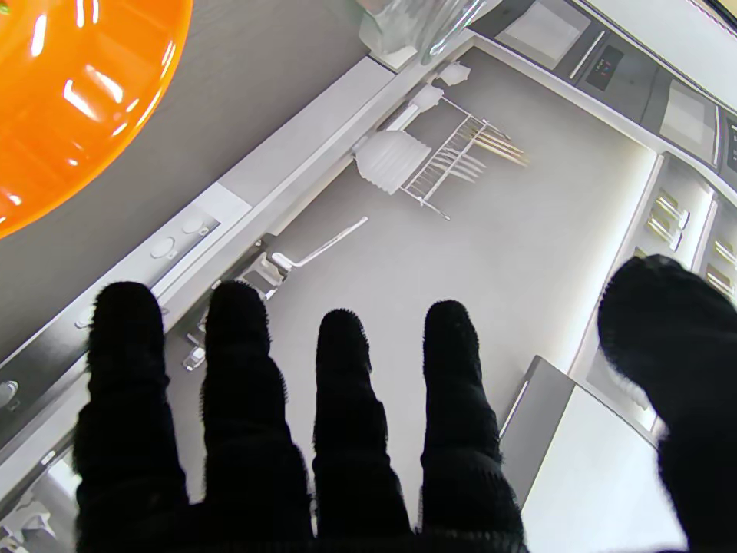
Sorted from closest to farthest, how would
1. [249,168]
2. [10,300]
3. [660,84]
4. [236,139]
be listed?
[10,300] < [236,139] < [249,168] < [660,84]

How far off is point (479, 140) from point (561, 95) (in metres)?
0.21

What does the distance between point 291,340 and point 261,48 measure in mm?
286

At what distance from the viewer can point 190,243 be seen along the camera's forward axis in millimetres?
469

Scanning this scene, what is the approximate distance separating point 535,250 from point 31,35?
0.55m

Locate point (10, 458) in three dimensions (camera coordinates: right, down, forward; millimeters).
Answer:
(-325, 165, 350)

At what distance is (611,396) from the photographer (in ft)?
1.65

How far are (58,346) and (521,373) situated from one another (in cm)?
49.5

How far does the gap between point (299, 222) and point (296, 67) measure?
0.17 m

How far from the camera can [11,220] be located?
176 mm

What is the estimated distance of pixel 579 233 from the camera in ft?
1.97

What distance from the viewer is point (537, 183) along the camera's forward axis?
62.1 centimetres

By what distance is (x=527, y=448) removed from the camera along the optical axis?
0.45 m

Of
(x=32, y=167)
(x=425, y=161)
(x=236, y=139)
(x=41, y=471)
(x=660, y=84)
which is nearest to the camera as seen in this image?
(x=32, y=167)

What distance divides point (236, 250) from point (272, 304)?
0.08m

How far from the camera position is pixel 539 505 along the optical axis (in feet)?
1.40

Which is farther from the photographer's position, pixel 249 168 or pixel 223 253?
pixel 249 168

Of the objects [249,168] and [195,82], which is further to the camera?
[249,168]

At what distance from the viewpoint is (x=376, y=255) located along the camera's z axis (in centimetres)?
51.3

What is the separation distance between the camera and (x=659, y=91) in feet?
2.71

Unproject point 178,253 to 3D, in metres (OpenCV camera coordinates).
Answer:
(-0.218, -0.027, 0.462)

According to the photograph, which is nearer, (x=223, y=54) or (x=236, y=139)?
(x=223, y=54)

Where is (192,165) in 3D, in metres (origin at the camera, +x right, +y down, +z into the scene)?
(-0.184, -0.116, 0.423)
